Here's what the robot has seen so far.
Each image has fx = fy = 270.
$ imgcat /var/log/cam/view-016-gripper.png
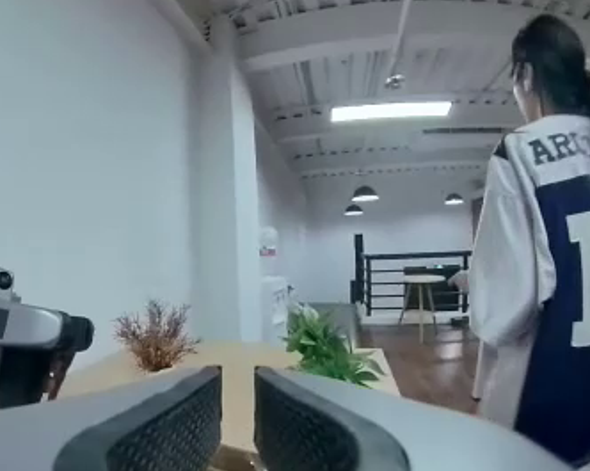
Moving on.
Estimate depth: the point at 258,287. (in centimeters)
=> 206
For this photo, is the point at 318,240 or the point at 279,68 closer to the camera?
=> point at 279,68
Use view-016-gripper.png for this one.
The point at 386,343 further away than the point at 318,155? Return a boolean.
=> false
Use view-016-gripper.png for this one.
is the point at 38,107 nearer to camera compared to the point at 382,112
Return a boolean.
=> true
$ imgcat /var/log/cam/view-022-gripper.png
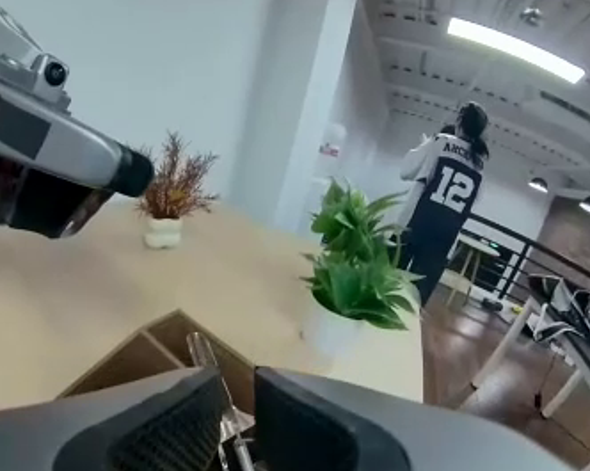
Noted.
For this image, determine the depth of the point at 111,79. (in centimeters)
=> 64
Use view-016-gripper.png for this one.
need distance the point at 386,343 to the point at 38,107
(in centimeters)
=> 350
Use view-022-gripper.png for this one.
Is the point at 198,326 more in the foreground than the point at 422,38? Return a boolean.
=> true
